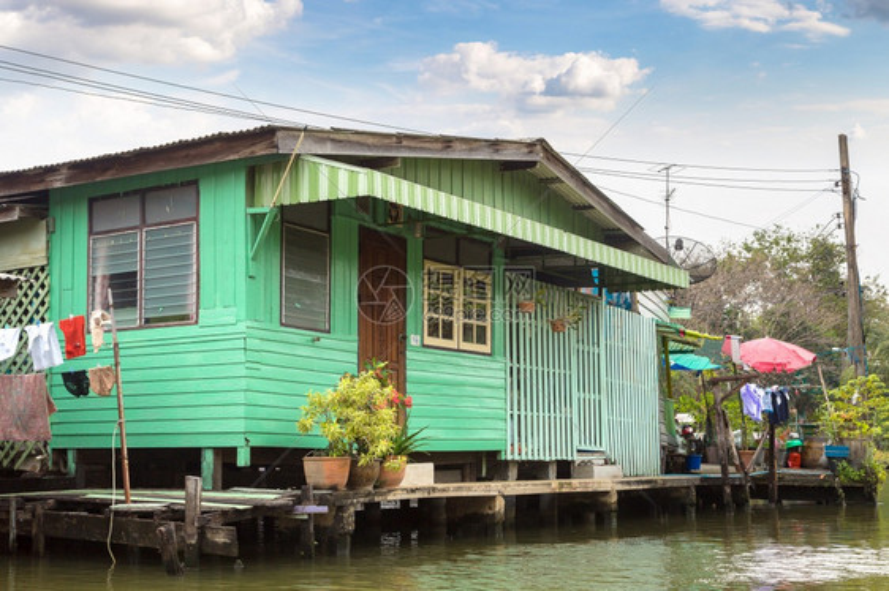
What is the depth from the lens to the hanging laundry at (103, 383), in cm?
1157.0
